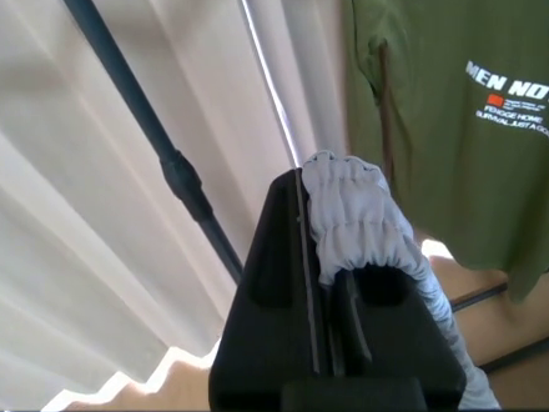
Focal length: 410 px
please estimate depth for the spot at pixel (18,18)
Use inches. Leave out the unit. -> 20.3
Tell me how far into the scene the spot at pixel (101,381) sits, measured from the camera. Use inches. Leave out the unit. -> 46.8
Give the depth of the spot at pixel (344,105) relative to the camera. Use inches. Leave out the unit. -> 27.9
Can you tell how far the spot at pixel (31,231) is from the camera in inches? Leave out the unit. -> 30.3
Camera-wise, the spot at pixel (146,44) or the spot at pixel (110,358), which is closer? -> spot at pixel (146,44)
